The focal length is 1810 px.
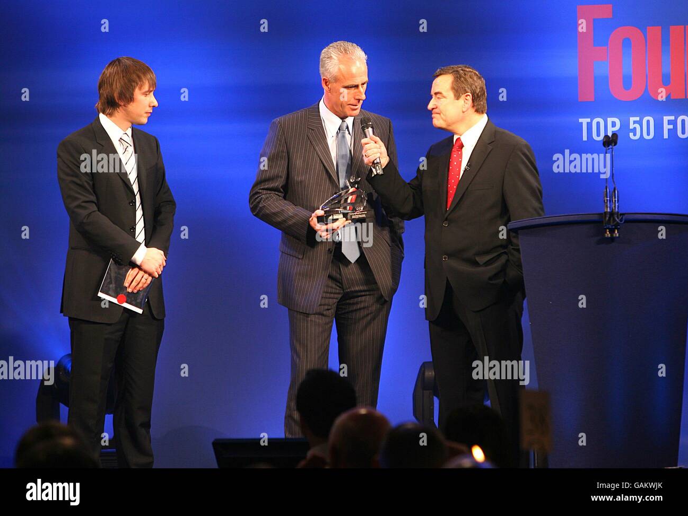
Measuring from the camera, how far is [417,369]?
1052 cm

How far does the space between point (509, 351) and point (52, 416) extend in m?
2.64

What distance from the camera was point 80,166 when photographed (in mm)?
8125

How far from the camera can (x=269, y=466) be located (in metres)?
5.70

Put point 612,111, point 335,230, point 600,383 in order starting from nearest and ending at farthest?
point 600,383 < point 335,230 < point 612,111

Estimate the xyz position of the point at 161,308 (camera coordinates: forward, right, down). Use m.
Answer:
(8.33, -0.84, 0.23)

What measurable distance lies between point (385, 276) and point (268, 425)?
2.40 m

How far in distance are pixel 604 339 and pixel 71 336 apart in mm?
2747

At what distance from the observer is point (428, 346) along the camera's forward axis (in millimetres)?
10516

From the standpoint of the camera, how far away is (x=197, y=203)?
1055 cm

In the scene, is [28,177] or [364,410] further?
[28,177]

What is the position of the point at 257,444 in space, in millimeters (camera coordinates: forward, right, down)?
(5914, -282, 608)

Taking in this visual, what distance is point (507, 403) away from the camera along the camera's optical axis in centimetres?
786

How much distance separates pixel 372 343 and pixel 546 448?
1.74 m

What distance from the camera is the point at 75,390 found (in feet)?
26.5

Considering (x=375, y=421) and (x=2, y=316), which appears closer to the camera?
(x=375, y=421)

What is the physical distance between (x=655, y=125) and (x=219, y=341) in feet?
9.22

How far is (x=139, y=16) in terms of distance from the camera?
33.3 ft

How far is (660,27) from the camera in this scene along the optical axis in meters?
9.55

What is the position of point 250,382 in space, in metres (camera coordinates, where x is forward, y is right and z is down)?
(10.59, -0.55, 0.73)

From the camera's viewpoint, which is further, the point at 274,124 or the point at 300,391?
the point at 274,124

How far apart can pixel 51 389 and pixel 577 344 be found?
3473mm

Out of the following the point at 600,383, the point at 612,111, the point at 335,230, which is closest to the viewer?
the point at 600,383
